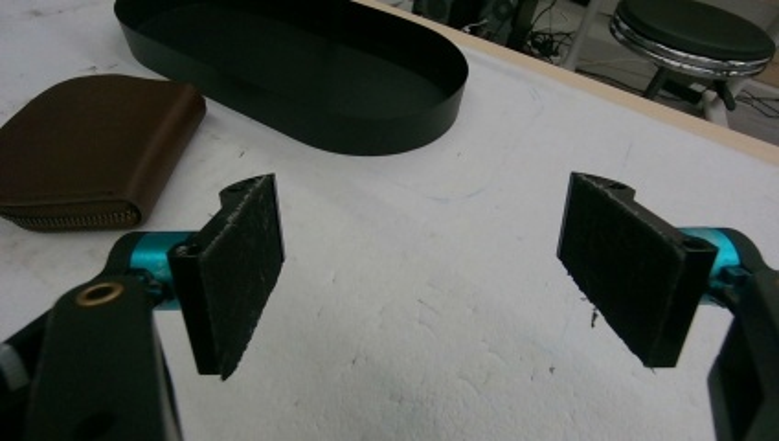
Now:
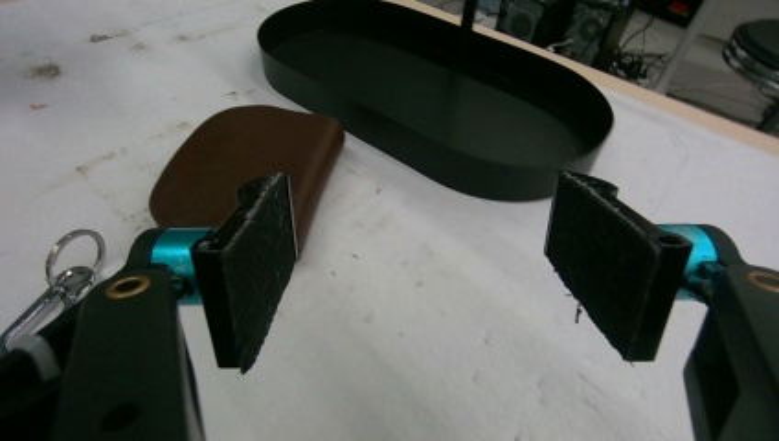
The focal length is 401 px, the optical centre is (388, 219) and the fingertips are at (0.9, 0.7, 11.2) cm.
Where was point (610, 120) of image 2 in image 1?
[465, 72]
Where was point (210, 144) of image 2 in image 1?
[47, 116]
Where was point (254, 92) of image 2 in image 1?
[117, 67]
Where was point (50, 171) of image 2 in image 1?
out of view
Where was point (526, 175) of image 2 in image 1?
[389, 128]
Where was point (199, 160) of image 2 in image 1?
[33, 131]
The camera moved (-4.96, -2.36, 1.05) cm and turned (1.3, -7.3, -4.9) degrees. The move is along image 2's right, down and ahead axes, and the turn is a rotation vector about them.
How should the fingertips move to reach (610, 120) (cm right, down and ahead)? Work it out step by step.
In image 1: (465, 72)
Lens distortion: small
Without the rotation = (465, 72) rotated by (-1.3, 7.3, 4.9) degrees = (531, 87)
Parallax in x = 531 − 610 = -79 px
Pixels from centre = 531 − 388 = 143 px
Depth = (focal length × move right − pixels from centre × move ahead) ÷ parallax = (401 × (-4.96) − 143 × 1.05) ÷ (-79) = (-1988.96 − 150.15) ÷ (-79) = -2139.11 ÷ (-79) = 27.1 cm
Right of the camera = (x − centre x) × depth ÷ focal length = (610 − 388) × 27.1 ÷ 401 = 15.0 cm
Down from the camera = (y − centre y) × depth ÷ focal length = (120 − 219) × 27.1 ÷ 401 = -6.7 cm
Offset = (right, down, depth) − fingertips = (15.0, -6.7, 27.1) − (0.9, 0.7, 11.2) = (14.1, -7.4, 15.9) cm
Is that point where the fingertips would close? no
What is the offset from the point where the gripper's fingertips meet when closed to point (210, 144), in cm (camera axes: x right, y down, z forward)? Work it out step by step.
In image 1: (47, 116)
Lens distortion: small
Without the rotation = (47, 116) rotated by (-1.3, 7.3, 4.9) degrees = (137, 110)
Parallax in x = 137 − 210 = -73 px
Pixels from centre = 137 − 388 = -251 px
Depth = (focal length × move right − pixels from centre × move ahead) ÷ parallax = (401 × (-4.96) − (-251) × 1.05) ÷ (-73) = (-1988.96 − (-263.55)) ÷ (-73) = -1725.41 ÷ (-73) = 23.6 cm
Right of the camera = (x − centre x) × depth ÷ focal length = (210 − 388) × 23.6 ÷ 401 = -10.5 cm
Down from the camera = (y − centre y) × depth ÷ focal length = (144 − 219) × 23.6 ÷ 401 = -4.4 cm
Offset = (right, down, depth) − fingertips = (-10.5, -4.4, 23.6) − (0.9, 0.7, 11.2) = (-11.4, -5.1, 12.4) cm
Is that point where the fingertips would close? no
